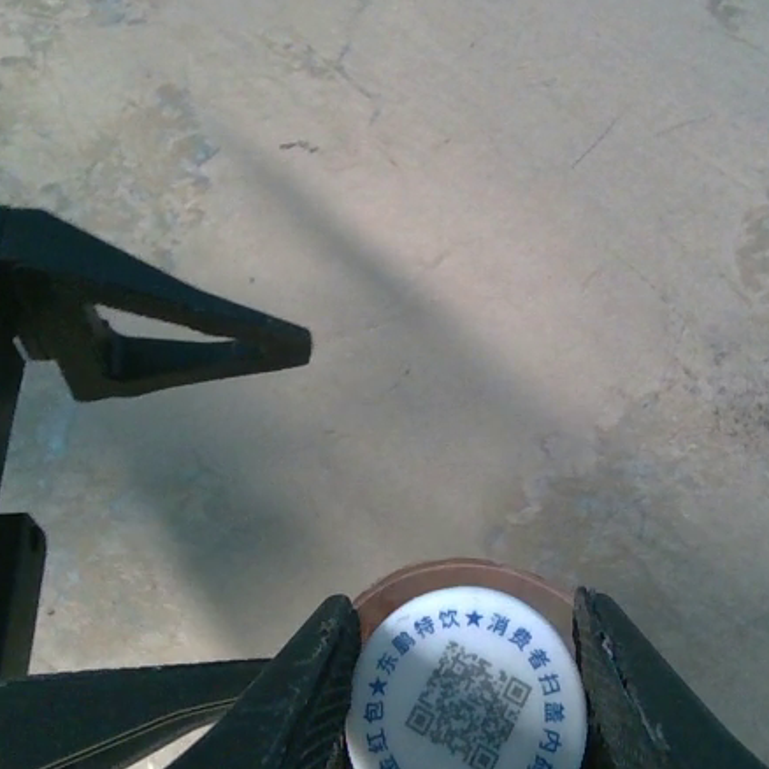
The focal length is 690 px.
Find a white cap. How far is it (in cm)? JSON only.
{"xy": [467, 715], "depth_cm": 8.1}
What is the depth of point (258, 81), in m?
0.41
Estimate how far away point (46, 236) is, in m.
0.16
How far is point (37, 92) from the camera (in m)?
0.41
